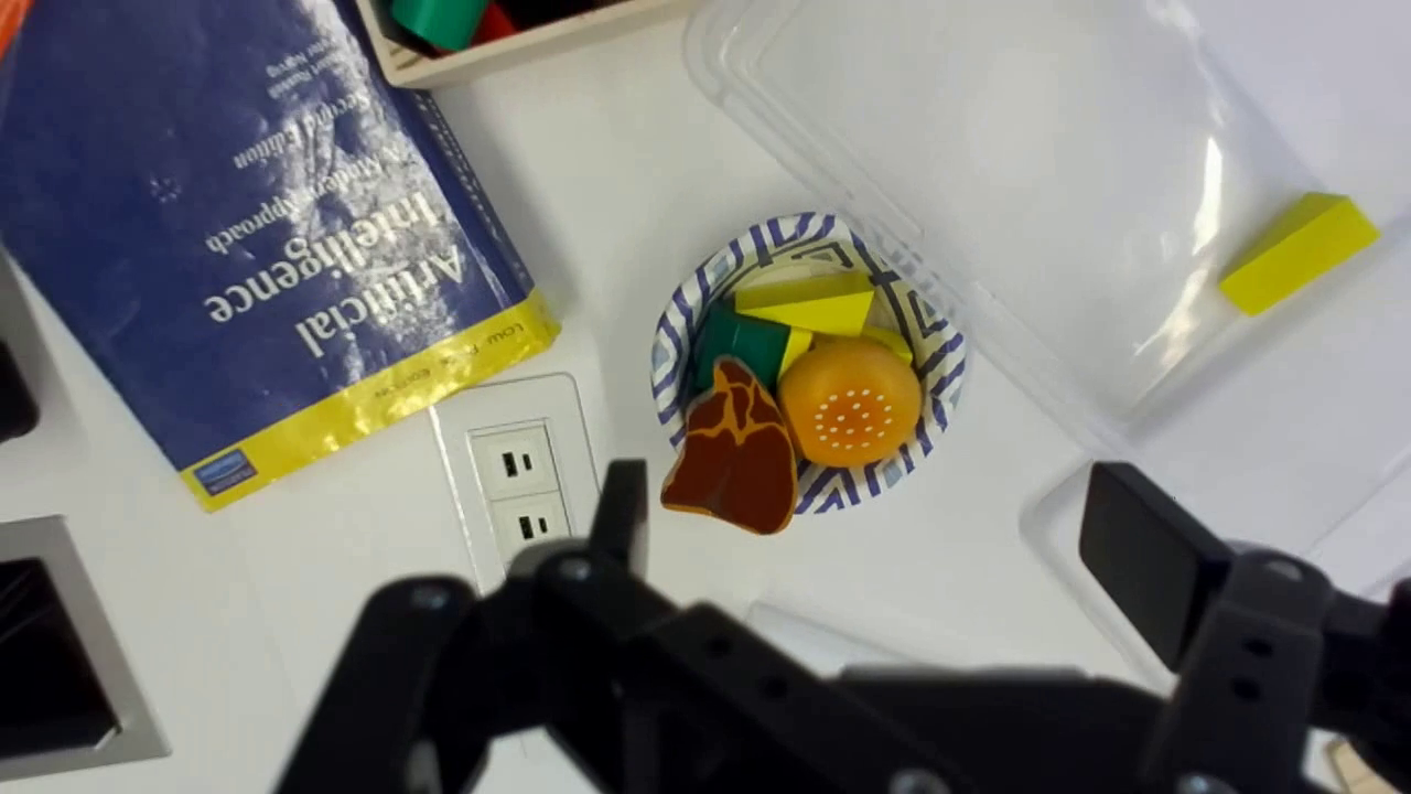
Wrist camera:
Prompt: Suppose the camera faces due south. Is the green block at (732, 334) on the east or west side of the yellow block at (1320, 233)?
Response: east

Prompt: If you removed whichever of the green block at (732, 334) or the yellow block at (1320, 233) is further left in the image, which would remain?
Response: the yellow block

